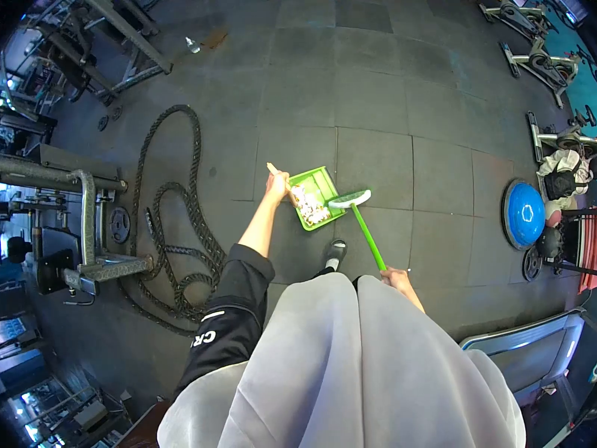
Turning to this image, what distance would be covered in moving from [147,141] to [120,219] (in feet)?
2.110

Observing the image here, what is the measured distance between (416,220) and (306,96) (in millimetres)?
1064

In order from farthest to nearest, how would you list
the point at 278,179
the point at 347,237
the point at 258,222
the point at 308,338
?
the point at 347,237 → the point at 278,179 → the point at 258,222 → the point at 308,338

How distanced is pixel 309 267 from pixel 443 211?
907 mm

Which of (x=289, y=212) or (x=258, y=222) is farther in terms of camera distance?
(x=289, y=212)

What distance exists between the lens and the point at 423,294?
119.1cm

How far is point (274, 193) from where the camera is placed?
1.717 ft

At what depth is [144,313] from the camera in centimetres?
141.6

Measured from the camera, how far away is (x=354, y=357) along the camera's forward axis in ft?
0.652

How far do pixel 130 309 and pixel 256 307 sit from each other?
201.7cm

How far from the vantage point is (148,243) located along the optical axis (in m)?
1.367

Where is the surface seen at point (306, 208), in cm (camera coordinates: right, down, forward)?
(4.7, -9.0, 133.5)

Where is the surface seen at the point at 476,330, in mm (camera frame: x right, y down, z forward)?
(1233, 735, 1111)

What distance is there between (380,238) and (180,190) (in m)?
1.322

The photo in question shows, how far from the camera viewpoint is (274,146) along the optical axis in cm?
139.9

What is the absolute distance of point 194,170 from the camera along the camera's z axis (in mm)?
1370

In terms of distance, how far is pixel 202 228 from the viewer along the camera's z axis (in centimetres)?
135.4

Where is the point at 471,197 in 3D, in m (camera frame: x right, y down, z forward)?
(1.156, -0.188, 1.215)

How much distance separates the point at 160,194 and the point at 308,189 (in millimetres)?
1020

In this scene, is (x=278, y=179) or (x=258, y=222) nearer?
(x=258, y=222)

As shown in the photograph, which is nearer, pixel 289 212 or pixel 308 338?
pixel 308 338

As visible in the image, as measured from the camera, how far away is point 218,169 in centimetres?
139.4

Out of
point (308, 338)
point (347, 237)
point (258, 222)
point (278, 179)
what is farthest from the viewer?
point (347, 237)
